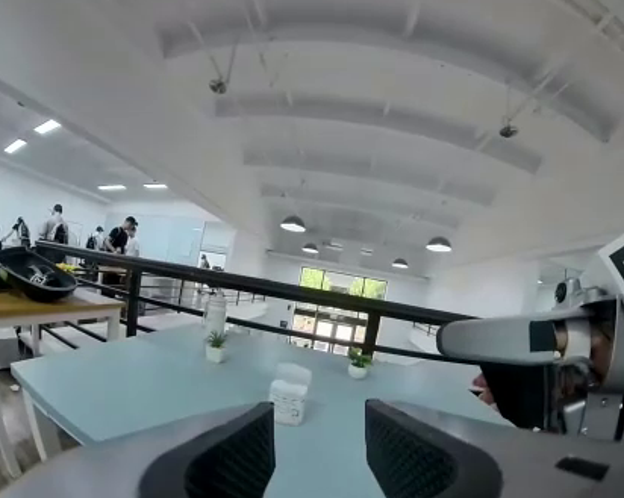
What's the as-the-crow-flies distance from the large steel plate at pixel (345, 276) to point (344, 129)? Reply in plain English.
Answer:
I don't see any large steel plate in this image.
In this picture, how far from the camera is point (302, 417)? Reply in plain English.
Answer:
Point (302, 417) appears at a camera distance of 0.36 m.
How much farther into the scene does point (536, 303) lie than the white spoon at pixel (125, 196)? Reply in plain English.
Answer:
This image doesn't seem to have a white spoon in it.
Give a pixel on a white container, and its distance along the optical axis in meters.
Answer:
(288, 395), 0.36 m
